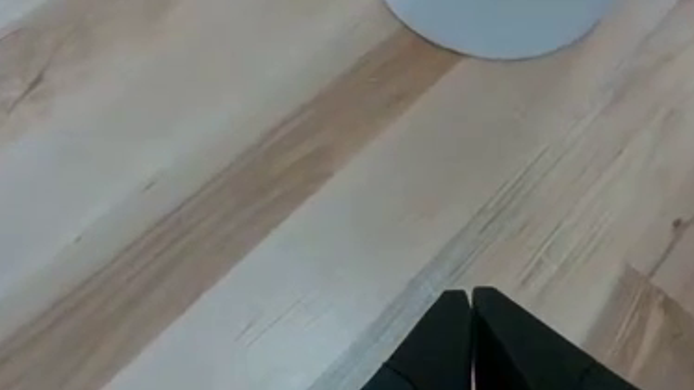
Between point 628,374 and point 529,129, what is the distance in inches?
3.43

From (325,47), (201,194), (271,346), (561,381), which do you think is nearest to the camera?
(561,381)

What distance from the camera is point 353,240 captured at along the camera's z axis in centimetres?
19.3

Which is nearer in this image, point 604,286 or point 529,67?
point 604,286

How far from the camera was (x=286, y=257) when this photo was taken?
19.2 cm

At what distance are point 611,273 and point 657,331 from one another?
0.022 m

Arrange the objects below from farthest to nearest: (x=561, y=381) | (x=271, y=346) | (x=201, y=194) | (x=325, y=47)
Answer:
(x=325, y=47) → (x=201, y=194) → (x=271, y=346) → (x=561, y=381)

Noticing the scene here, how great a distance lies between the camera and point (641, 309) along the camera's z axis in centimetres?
17.7

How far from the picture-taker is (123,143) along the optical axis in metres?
0.213

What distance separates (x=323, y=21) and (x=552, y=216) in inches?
4.38

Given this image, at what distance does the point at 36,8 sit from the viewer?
239 millimetres

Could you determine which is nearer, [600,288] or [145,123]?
[600,288]

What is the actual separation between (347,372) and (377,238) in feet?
0.140

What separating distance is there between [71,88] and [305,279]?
4.35 inches

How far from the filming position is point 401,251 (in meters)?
0.190

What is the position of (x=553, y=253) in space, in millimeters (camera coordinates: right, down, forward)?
(67, 19, 187)

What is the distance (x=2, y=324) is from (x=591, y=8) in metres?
0.215

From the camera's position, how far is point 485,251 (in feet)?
0.618

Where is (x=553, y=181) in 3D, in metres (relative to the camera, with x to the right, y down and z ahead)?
(0.070, -0.005, 0.197)

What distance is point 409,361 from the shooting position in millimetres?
75

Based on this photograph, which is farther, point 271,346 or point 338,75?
point 338,75

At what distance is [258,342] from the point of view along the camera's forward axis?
18.1 centimetres

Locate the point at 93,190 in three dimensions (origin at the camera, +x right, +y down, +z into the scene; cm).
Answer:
(-8.1, -0.1, 20.6)
